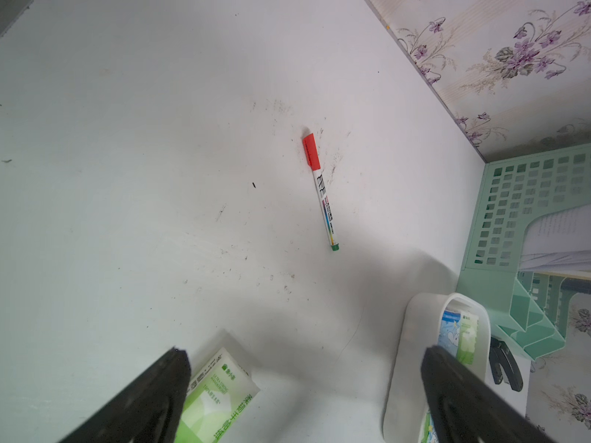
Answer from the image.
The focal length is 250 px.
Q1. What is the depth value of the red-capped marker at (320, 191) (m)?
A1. roughly 0.315 metres

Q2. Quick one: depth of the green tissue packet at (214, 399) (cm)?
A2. roughly 23.1 centimetres

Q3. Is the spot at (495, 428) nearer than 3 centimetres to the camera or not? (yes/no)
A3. no

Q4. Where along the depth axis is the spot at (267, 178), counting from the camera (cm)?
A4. roughly 28.8 centimetres

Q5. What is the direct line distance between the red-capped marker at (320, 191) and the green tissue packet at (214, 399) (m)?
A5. roughly 0.230 metres

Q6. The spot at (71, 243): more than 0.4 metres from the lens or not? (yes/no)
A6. no

